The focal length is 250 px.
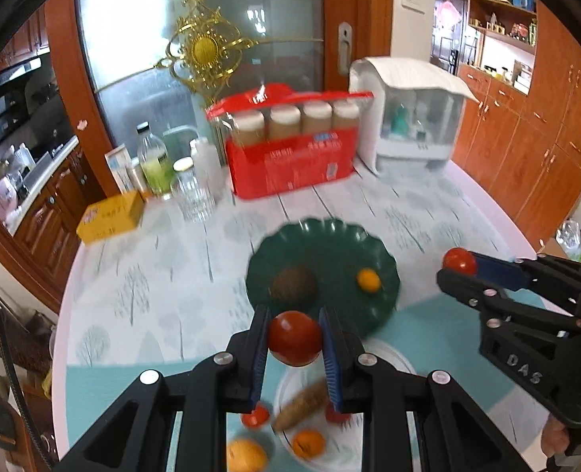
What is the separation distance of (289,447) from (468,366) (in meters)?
0.30

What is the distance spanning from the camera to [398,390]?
5.5 centimetres

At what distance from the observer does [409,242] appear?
0.44m

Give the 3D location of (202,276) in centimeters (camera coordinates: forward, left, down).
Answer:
(40.8, 15.6, 7.0)

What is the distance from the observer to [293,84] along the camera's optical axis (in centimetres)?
57.2

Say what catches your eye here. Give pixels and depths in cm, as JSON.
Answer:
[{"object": "dark green scalloped plate", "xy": [332, 236], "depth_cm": 44.1}, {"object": "yellow box", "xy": [111, 217], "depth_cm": 46.7}, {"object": "orange", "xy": [246, 457], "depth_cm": 18.0}, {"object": "white cabinet", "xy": [416, 113], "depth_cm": 47.4}, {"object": "red tomato", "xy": [295, 340], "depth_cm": 10.0}, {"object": "brown root", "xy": [304, 404], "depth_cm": 24.1}]

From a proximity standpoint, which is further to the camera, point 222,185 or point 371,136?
point 222,185

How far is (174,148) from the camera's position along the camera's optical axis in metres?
0.53

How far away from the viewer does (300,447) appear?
201 mm

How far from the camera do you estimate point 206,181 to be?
51.1cm

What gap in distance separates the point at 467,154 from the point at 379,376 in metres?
2.42

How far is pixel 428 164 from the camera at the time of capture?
1.906 feet

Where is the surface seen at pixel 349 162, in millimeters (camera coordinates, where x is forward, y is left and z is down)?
(543, -138, -173)

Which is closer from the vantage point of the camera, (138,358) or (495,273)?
(495,273)

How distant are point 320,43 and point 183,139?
43.2cm

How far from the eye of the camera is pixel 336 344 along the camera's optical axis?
83 mm

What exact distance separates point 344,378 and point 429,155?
0.61 m

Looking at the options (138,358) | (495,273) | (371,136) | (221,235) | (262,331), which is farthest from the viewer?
(371,136)
